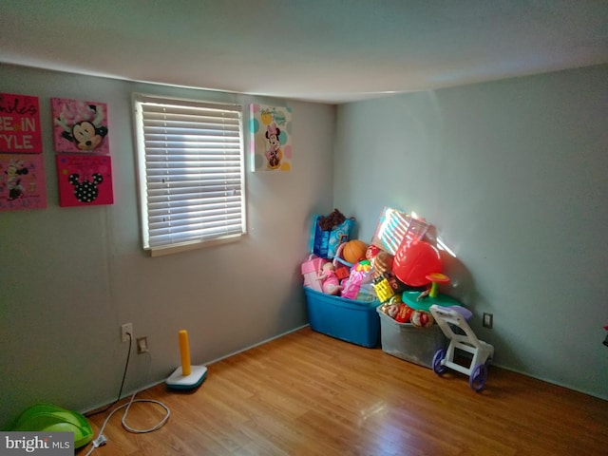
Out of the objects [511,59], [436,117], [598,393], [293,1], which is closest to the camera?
[293,1]

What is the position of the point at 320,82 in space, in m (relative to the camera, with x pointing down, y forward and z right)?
(-0.94, 2.65, 0.11)

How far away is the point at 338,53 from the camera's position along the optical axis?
1938mm

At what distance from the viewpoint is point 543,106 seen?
2617 mm

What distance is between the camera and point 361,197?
3744 mm

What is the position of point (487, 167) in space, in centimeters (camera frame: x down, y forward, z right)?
(-43, 290, 130)

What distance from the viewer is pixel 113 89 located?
8.09 feet

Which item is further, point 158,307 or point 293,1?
point 158,307

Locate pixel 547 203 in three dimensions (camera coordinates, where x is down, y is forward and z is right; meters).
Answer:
(-0.16, 2.66, 1.58)

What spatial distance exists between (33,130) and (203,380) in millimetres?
1859

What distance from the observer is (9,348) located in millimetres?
2197

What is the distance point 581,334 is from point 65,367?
10.4 feet

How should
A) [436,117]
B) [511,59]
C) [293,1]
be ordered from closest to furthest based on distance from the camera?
[293,1], [511,59], [436,117]

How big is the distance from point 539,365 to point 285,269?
203 cm

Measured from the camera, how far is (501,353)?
117 inches

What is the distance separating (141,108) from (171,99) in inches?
8.5

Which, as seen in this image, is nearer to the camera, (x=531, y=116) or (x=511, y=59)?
(x=511, y=59)

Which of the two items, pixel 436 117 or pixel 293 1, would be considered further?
pixel 436 117

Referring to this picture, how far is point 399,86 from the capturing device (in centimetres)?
296

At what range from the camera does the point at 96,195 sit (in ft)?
7.95

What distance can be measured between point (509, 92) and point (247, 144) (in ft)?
6.19

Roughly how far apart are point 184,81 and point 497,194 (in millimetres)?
2233

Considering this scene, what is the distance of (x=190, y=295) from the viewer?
295 cm
